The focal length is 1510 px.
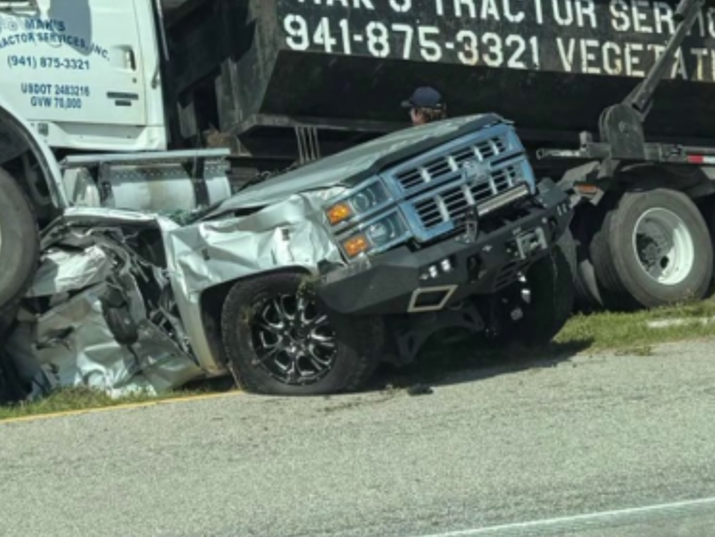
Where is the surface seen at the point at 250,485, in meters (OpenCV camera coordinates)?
(-0.48, 0.98, 6.76)

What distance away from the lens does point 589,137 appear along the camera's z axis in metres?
12.4

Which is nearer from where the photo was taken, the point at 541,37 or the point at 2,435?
the point at 2,435

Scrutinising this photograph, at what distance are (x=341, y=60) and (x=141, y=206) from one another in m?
1.76

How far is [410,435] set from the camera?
304 inches

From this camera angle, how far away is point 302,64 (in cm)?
1057

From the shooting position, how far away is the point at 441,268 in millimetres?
8619

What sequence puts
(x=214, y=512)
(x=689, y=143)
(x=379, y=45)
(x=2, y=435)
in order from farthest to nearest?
(x=689, y=143) > (x=379, y=45) > (x=2, y=435) > (x=214, y=512)

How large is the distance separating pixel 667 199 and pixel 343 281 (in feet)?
16.9

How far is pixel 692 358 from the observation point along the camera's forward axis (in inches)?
392

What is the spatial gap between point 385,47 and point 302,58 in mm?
693

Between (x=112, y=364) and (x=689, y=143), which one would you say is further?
(x=689, y=143)

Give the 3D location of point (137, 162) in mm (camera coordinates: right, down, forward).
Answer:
(-1543, -741, 10516)

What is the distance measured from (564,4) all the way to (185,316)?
4.43m

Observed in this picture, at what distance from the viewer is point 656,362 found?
9839 millimetres

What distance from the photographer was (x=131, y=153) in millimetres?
10568

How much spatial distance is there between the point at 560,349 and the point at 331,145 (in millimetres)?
2259

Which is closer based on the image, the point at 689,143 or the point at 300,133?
the point at 300,133

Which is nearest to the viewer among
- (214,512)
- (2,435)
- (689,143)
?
(214,512)

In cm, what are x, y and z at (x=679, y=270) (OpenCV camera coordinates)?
(269, 2, 1296)

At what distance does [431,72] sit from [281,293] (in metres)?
2.93

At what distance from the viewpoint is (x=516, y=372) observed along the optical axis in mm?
9752

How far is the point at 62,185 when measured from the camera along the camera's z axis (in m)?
10.0
